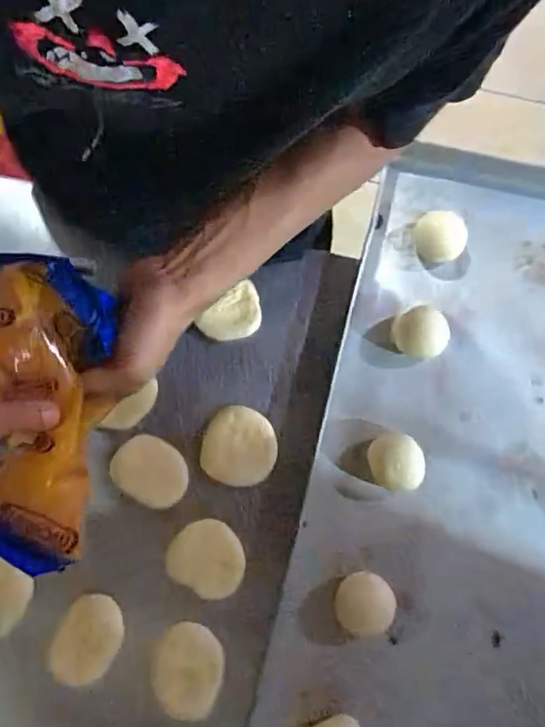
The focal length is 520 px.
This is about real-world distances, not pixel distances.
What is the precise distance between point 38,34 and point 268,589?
18.13 inches

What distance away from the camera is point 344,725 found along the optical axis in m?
0.470

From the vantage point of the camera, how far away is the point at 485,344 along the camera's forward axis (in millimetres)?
564

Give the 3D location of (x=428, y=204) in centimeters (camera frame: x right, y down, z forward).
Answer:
(18.1, -18.4, 60.7)

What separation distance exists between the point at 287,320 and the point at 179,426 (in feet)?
0.539

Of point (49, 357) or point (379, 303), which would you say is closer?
point (49, 357)

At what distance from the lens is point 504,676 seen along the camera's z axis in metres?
0.483

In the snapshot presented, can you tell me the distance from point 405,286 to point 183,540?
35.7 cm

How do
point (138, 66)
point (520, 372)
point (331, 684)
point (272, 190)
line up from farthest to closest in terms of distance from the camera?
point (520, 372) > point (331, 684) > point (272, 190) > point (138, 66)

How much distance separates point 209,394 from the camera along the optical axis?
0.570m

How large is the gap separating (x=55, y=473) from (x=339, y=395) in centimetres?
29.5

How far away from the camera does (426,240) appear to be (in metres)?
0.588

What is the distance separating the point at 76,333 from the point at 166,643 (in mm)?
315

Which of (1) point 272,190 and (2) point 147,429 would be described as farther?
(2) point 147,429

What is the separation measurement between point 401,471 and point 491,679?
0.671 feet

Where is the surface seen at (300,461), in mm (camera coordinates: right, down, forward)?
(28, 98, 525)

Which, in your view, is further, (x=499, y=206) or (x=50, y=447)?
(x=499, y=206)

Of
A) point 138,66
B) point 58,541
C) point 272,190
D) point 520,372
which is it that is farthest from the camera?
point 520,372

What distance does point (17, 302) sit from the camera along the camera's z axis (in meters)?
0.342

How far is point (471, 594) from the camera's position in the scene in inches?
19.72

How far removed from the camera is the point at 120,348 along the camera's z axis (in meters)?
0.351

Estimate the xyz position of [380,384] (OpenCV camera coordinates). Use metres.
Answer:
(0.114, 0.022, 0.552)

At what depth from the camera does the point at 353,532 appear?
51.5 centimetres
